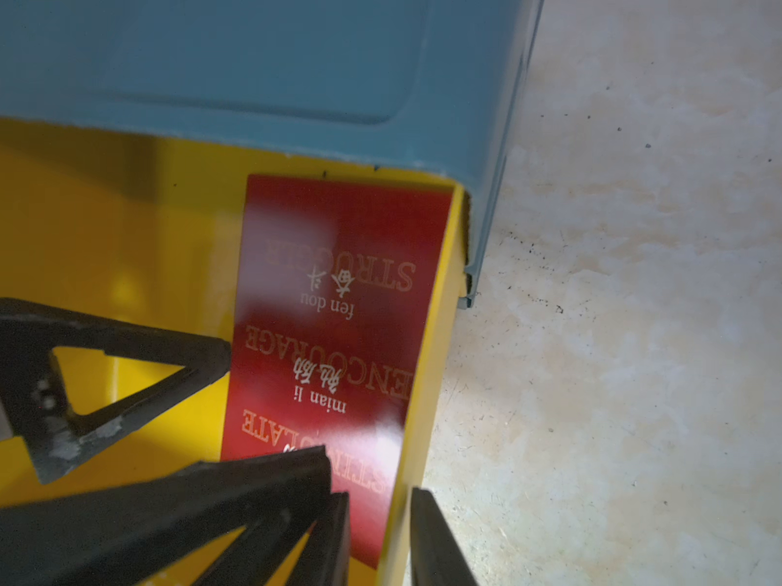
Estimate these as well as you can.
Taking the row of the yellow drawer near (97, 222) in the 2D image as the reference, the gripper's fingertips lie below it.
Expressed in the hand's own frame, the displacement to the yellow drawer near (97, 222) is 0.143 m left, 0.051 m up and 0.099 m forward.
